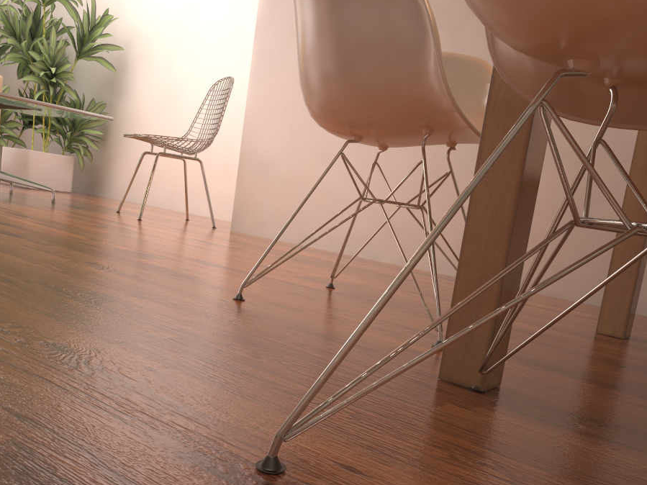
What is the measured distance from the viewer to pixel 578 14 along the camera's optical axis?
19.7 inches

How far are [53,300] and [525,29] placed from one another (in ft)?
3.13

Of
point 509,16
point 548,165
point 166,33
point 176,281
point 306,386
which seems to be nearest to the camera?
point 509,16

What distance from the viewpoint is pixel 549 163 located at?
8.62 ft

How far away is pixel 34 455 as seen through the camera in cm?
54

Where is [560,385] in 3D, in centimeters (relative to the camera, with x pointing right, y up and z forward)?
(41, -25, 108)

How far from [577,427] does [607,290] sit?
39.3 inches

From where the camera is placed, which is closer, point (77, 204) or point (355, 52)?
point (355, 52)

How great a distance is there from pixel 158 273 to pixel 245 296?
31 centimetres

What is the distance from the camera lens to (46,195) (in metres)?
4.63

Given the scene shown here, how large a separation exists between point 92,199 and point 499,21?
4805 mm

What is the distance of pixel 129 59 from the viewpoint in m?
5.52

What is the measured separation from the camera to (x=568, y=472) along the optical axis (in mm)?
678

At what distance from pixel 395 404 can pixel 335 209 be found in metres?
2.47

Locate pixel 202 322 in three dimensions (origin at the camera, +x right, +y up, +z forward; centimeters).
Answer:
(-22, -15, 117)

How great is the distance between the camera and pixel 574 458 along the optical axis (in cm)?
72

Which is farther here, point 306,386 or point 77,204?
point 77,204

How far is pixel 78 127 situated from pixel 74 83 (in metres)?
0.76

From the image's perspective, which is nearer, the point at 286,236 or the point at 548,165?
the point at 548,165

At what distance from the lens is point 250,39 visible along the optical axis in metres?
4.67

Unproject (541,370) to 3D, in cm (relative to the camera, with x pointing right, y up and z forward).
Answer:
(41, -24, 118)

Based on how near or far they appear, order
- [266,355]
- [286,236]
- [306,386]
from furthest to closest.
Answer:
[286,236], [266,355], [306,386]

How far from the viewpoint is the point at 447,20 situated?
2937 millimetres
